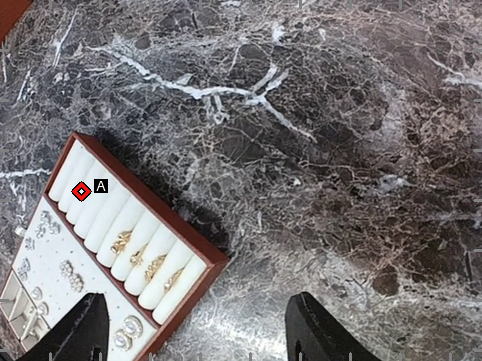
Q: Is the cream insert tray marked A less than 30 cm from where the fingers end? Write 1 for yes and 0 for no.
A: 1
